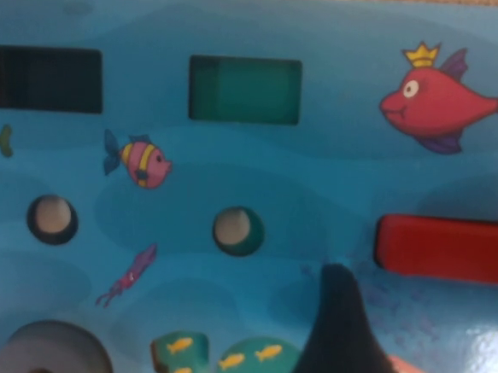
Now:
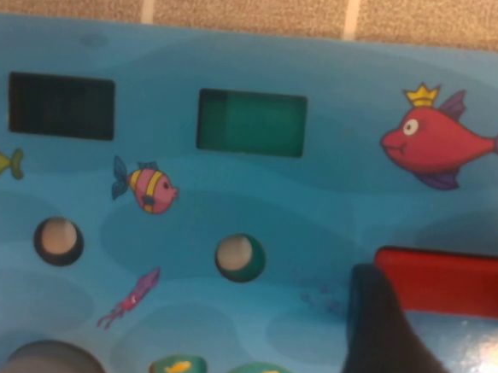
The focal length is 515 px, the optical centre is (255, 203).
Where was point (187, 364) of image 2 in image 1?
[189, 341]
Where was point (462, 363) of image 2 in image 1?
[468, 332]
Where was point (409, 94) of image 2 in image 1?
[408, 54]
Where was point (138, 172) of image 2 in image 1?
[130, 146]
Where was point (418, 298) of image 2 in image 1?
[421, 266]
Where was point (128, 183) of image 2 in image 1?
[120, 158]
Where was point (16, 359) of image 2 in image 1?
[15, 340]
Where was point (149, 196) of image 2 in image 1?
[143, 171]
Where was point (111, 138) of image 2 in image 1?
[100, 111]
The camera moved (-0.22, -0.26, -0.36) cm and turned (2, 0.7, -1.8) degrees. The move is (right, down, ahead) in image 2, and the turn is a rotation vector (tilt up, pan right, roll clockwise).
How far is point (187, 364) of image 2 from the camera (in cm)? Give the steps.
Match in image 1: (189, 341)
Lens distortion: small
Corrected for the turn = (189, 341) rotated by (-2, -0.7, 1.8) degrees = (177, 358)
Shift in x = 177 − 187 = -10 px
Pixels from centre = 177 − 255 = -78 px
Depth = (focal length × move right − pixels from centre × move ahead) ÷ shift = (515 × (-0.22) − (-78) × (-0.36)) ÷ (-10) = (-113.3 − 28.08) ÷ (-10) = -141.38 ÷ (-10) = 14.1 cm
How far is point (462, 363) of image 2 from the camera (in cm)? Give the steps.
Match in image 1: (468, 332)
Lens distortion: small
Corrected for the turn = (468, 332) rotated by (-2, -0.7, 1.8) degrees = (458, 357)
Shift in y = 357 − 363 = -6 px, too small to triangulate
Depth ≈ 12.6 cm
